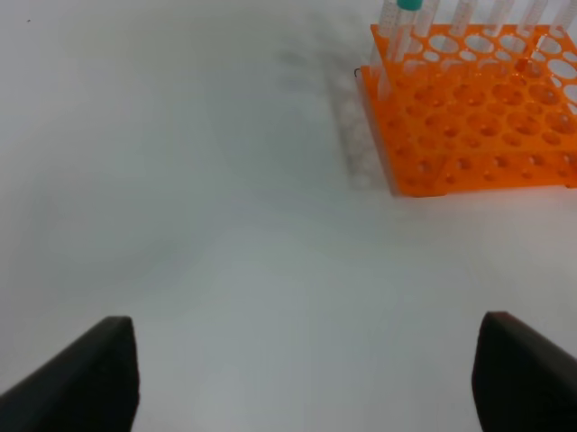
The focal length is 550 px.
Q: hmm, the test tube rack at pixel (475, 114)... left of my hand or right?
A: right
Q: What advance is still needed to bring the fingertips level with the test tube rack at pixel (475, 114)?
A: 33.5 cm
